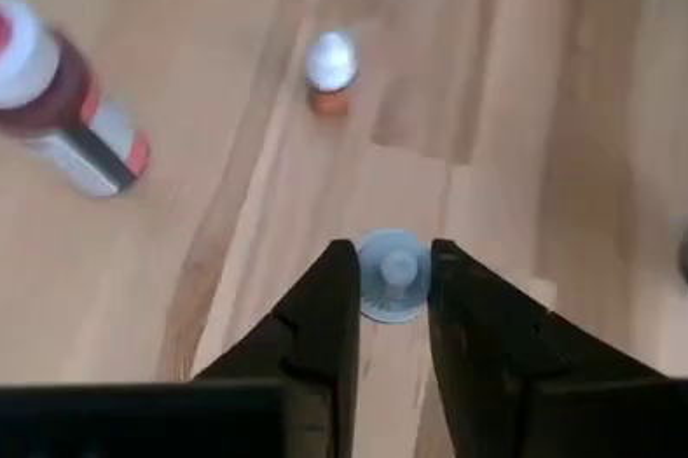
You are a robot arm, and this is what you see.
Reply with right or left: which side of the white cap @ x=330, y=58 is the red-labelled bottle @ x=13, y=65 on in the image?
Options: right | left
left
Assess: is the white cap @ x=330, y=58 too wide for a finger spread of 0.03m?
Options: Yes | No
No
